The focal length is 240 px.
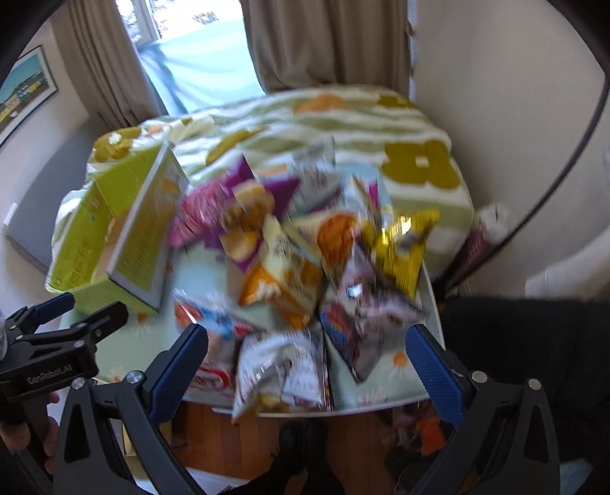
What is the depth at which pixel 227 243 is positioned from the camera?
27.5 centimetres

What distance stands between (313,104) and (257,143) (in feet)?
1.287

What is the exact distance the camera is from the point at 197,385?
0.734 ft

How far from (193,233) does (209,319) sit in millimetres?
180

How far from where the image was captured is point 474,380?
6.2 cm

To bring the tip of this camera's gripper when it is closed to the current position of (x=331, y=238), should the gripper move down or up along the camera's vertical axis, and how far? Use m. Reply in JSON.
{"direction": "up", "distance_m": 0.060}

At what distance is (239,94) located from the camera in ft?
4.076

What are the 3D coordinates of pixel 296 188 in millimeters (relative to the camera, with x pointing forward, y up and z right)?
(269, 85, -11)

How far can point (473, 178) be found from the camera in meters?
0.746

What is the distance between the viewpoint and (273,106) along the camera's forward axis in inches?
36.36

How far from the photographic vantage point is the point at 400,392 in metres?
0.230

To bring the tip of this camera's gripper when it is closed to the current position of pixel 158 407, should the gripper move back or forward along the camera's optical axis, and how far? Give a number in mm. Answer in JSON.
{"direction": "back", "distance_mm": 70}

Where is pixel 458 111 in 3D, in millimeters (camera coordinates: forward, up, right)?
(706, 654, 669)

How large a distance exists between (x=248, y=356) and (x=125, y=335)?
27.7cm

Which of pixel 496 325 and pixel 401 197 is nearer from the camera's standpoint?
pixel 496 325

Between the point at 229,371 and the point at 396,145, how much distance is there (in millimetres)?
822

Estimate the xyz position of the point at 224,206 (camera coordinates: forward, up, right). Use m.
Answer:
(0.252, 0.062, -0.093)

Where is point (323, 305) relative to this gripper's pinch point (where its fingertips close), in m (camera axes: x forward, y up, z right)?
(0.154, -0.019, 0.021)

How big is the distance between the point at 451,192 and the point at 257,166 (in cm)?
63.1

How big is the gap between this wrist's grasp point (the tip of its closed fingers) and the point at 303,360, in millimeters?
99

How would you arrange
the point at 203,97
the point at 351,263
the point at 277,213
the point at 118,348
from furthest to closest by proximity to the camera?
the point at 203,97, the point at 118,348, the point at 277,213, the point at 351,263

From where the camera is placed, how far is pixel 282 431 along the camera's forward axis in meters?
0.782

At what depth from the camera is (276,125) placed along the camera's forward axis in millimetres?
860

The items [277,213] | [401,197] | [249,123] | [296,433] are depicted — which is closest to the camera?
[277,213]

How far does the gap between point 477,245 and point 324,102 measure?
0.876 metres

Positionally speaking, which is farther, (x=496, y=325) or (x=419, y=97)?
(x=419, y=97)

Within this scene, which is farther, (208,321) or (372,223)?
(372,223)
